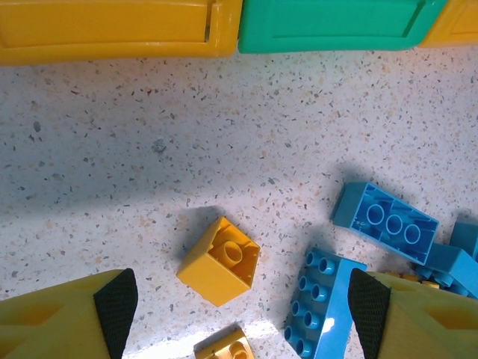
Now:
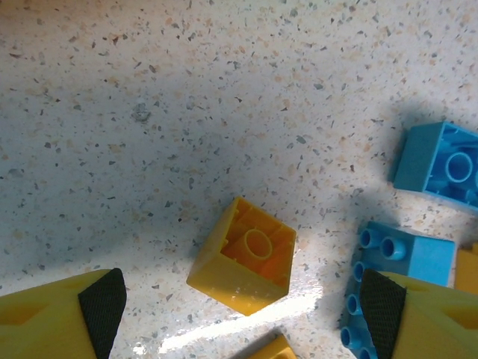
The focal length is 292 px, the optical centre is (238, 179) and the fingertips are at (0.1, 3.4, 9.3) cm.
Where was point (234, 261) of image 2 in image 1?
[216, 260]
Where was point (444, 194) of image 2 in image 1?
[365, 232]
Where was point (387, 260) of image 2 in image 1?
[321, 274]
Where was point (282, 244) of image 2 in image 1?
[250, 254]
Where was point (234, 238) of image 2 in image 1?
[216, 245]
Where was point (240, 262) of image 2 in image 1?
[220, 261]
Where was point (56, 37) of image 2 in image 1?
[107, 83]
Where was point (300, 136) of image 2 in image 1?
[271, 178]
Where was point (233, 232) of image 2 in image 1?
[216, 241]
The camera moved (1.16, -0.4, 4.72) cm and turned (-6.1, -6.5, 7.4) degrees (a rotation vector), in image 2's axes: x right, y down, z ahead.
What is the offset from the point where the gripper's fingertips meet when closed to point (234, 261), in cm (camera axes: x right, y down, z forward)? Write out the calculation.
Match in image 1: (216, 260)
Lens distortion: small
With the camera's turn undone = (216, 260) rotated by (6.1, 6.5, -7.4) degrees = (258, 227)
Shift in y = 227 - 261 = -34 px
Pixels from centre = 227 - 179 = 48 px
Depth = (focal length * move down - pixels from centre * move ahead) / shift = (292 * (-0.4) - 48 * 4.72) / (-34) = (-116.8 - 226.56) / (-34) = -343.36 / (-34) = 10.1 cm
Right of the camera = (x - centre x) * depth / focal length = (234 - 238) * 10.1 / 292 = -0.1 cm
Down from the camera = (y - centre y) * depth / focal length = (261 - 179) * 10.1 / 292 = 2.8 cm
From the fingertips = (right, down, depth) - fingertips = (-0.1, 2.8, 10.1) - (0.1, 3.4, 9.3) = (-0.2, -0.6, 0.8) cm
Between the fingers? maybe
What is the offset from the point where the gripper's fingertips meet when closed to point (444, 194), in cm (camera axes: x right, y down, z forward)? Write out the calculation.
Match in image 1: (365, 232)
Lens distortion: small
With the camera's turn undone = (365, 232) rotated by (6.1, 6.5, -7.4) degrees = (409, 183)
Shift in x = 409 - 444 = -35 px
Pixels from centre = 409 - 238 = 171 px
Depth = (focal length * move right - pixels from centre * move ahead) / shift = (292 * 1.16 - 171 * 4.72) / (-35) = (338.72 - 807.12) / (-35) = -468.4 / (-35) = 13.4 cm
Right of the camera = (x - centre x) * depth / focal length = (444 - 238) * 13.4 / 292 = 9.5 cm
Down from the camera = (y - centre y) * depth / focal length = (194 - 179) * 13.4 / 292 = 0.7 cm
From the fingertips = (right, down, depth) - fingertips = (9.5, 0.7, 13.4) - (0.1, 3.4, 9.3) = (9.4, -2.7, 4.1) cm
Between the fingers? no
